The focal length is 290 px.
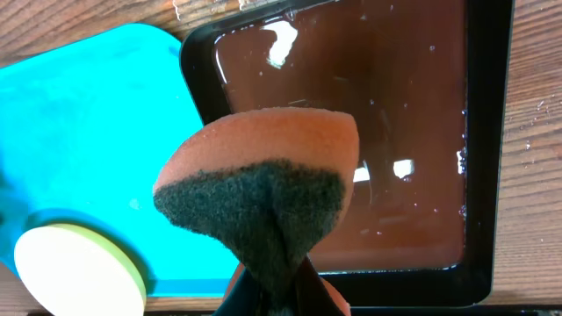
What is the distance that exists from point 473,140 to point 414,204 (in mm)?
71

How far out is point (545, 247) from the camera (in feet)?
0.820

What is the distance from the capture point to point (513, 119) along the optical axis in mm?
204

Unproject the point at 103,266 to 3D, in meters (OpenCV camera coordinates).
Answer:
(-0.223, 0.139, 0.359)

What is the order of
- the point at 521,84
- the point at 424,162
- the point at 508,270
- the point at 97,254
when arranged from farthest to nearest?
the point at 97,254 > the point at 508,270 > the point at 424,162 > the point at 521,84

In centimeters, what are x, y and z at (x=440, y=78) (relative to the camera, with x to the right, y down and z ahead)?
(11.3, -5.5, 19.8)

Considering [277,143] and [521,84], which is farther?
[521,84]

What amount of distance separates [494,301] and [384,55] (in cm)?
28.0

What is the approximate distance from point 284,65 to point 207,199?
0.544ft

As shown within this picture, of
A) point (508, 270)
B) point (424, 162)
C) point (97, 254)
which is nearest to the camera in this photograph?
point (424, 162)

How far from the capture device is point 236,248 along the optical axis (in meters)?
0.069

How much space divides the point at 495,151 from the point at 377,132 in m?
0.081

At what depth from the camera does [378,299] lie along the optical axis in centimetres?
29.5

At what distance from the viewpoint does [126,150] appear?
0.280 meters

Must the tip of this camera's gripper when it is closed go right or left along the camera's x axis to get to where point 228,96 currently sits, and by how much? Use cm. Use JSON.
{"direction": "left", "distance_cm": 4.1}

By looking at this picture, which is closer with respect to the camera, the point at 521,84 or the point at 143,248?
the point at 521,84

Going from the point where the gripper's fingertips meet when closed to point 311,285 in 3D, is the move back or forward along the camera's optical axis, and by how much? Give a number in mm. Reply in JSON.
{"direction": "back", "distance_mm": 29}

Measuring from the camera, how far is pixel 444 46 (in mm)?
188

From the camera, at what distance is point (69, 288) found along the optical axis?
1.312 feet

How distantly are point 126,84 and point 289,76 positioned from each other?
0.467 feet

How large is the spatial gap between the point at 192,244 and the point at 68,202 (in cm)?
15.8

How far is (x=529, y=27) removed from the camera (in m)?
0.176

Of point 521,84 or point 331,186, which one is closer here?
point 331,186

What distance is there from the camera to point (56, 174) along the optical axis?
31.6 cm

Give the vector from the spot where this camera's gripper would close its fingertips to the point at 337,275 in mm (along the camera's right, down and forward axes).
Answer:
(64, 94, 214)

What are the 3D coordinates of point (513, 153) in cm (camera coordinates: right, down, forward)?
(17.9, -0.3, 21.5)

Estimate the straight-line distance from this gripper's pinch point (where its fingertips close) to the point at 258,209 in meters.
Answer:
0.036
